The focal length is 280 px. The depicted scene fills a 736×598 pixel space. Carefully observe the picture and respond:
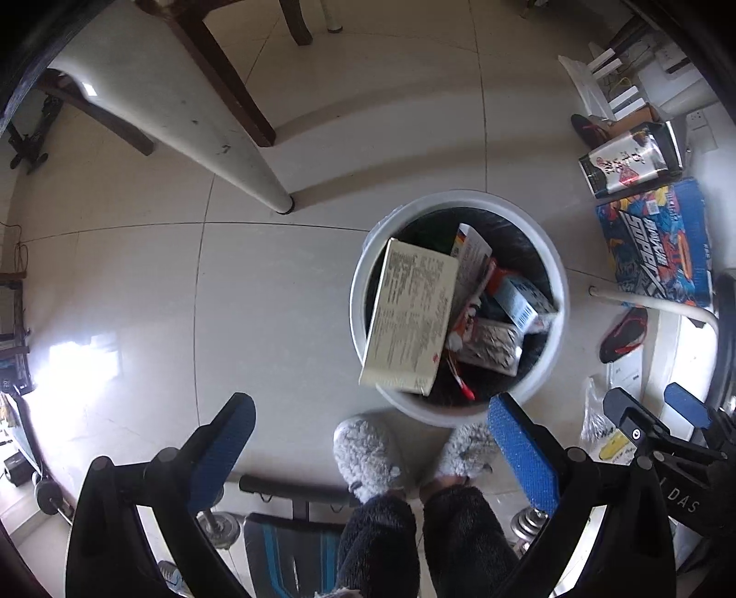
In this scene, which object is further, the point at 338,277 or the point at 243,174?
the point at 338,277

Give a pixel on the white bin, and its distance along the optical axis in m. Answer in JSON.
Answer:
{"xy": [460, 203], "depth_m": 0.274}

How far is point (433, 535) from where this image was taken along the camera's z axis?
0.39 m

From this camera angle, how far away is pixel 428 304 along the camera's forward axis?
26.8 centimetres

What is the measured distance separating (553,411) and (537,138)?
703 millimetres

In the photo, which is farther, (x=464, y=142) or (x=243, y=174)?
(x=464, y=142)

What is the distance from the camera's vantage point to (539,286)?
0.31m

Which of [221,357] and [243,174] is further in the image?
[221,357]

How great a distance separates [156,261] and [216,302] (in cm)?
21.7

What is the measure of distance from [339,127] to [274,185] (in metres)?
0.25

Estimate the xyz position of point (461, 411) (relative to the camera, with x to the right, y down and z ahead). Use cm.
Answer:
(10.4, 11.3, 29.8)

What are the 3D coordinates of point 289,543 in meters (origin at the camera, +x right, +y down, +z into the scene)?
(-0.196, 0.556, 0.492)

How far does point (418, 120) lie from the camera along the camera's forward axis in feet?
1.72

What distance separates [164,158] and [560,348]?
929 millimetres

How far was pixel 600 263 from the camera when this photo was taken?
1.816 feet

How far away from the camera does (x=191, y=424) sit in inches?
22.59

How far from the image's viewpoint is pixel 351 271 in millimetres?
549

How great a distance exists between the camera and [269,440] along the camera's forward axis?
577mm

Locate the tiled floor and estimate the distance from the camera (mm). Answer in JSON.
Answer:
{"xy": [276, 299], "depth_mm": 552}
